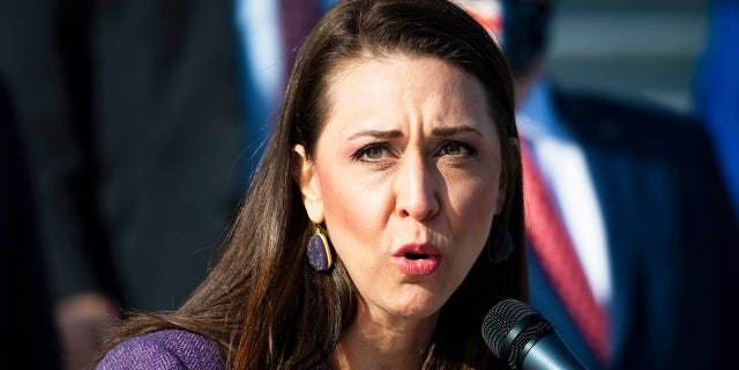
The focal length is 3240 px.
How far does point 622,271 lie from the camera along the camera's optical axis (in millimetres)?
9078

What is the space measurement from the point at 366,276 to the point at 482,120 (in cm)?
35

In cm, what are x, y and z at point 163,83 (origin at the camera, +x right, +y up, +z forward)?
(-58, 28, 905)

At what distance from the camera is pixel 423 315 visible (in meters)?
5.45

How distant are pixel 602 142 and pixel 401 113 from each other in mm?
4083

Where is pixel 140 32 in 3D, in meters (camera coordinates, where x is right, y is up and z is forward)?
(-0.64, 0.42, 8.99)

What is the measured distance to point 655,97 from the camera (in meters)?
12.6

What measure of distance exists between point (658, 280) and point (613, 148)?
43 cm

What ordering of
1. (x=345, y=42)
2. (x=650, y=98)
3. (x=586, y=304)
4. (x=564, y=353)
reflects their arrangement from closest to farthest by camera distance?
(x=564, y=353), (x=345, y=42), (x=586, y=304), (x=650, y=98)

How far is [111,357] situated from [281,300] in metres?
0.34

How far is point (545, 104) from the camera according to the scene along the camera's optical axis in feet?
30.6

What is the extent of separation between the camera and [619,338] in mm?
8992

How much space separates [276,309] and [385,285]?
35 cm

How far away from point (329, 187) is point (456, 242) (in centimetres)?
24

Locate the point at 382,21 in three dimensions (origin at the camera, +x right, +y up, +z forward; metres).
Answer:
(0.02, 0.29, 5.66)

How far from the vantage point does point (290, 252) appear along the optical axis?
18.7 feet

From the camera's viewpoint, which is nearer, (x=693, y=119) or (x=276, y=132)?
(x=276, y=132)

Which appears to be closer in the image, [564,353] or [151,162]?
[564,353]

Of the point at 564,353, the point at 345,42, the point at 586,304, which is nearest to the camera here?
the point at 564,353

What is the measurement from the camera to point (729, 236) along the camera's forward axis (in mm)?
9719

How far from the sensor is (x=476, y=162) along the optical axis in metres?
5.50

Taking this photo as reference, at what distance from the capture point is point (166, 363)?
543 cm
